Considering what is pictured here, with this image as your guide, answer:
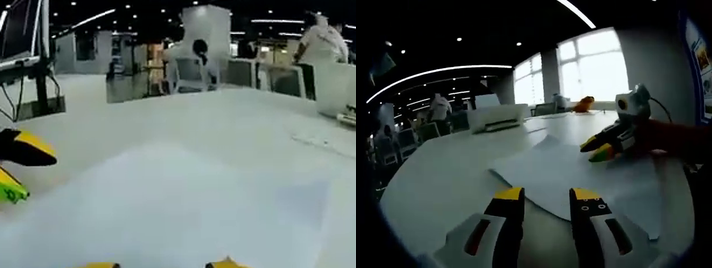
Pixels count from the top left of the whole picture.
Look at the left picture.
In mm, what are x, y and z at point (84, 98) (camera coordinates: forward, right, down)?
(1905, -760, -297)

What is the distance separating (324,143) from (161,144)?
0.27m

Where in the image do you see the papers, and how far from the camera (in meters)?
[184, 209], 0.192 meters

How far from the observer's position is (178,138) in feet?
1.22

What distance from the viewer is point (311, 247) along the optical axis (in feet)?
0.46

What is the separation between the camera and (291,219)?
0.578 feet

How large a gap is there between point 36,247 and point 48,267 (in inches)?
0.92

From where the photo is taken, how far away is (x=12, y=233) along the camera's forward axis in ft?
0.46

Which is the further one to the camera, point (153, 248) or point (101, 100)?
point (101, 100)

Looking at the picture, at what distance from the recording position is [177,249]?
145 mm

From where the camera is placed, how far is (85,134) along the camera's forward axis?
1.246ft

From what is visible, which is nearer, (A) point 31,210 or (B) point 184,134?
(A) point 31,210

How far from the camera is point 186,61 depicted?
308.2cm

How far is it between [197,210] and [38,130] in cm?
35.8

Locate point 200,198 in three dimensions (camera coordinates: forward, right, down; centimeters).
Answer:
(20.8, 2.0, 5.5)

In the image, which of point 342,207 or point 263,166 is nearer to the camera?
point 342,207

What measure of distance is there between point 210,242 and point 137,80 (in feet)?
16.82

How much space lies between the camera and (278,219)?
176 millimetres

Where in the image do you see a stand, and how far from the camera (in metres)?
(42, 89), 0.732 metres
